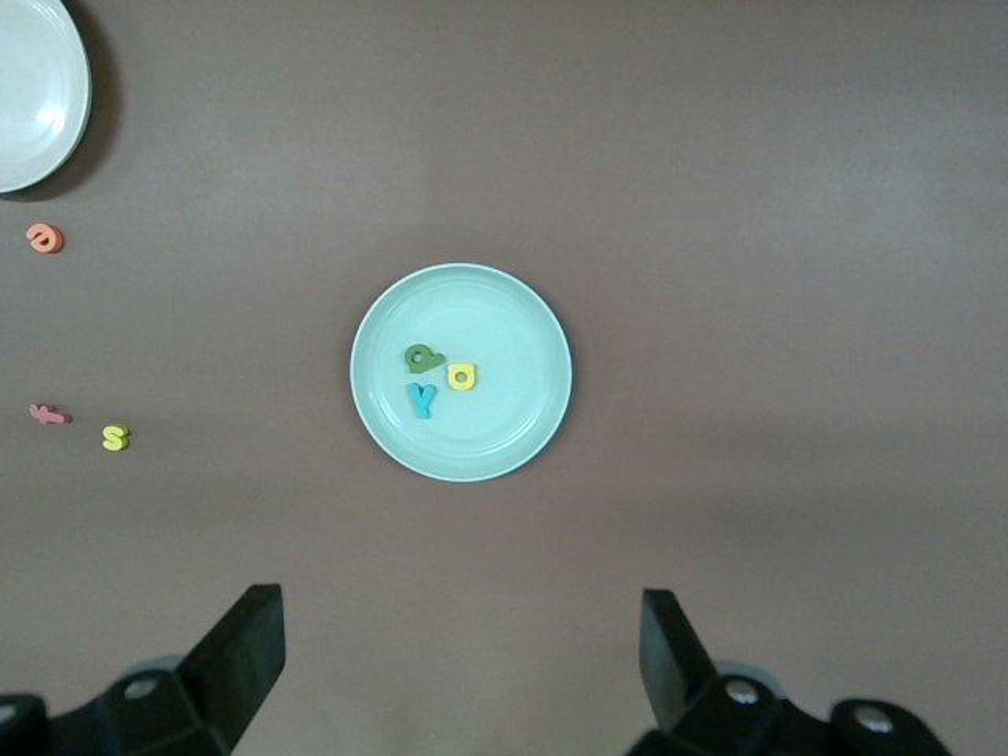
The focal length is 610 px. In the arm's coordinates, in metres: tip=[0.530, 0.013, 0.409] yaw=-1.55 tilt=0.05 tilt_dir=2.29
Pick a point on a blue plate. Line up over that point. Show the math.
Blue plate: pixel (470, 314)
Going straight down, the gripper lands at: (507, 380)
Offset right in the image ≈ -0.033 m
Offset up in the image ≈ 0.063 m
Image right, in the arm's axes = (cos(yaw), sin(yaw)) = (cos(-1.55), sin(-1.55)) = (0.021, -1.000)
Image up, in the arm's axes = (-sin(yaw), cos(yaw)) = (1.000, 0.021)
Move = offset right × image right + offset up × image up = -0.033 × (0.021, -1.000) + 0.063 × (1.000, 0.021) = (0.062, 0.034) m
New position = tip + move = (0.530, 0.013) + (0.062, 0.034) = (0.592, 0.047) m
Distance to move = √(0.062² + 0.034²) = 0.071 m
Lined up already (within 0.02 m)? 0.071 ≥ 0.02, so no
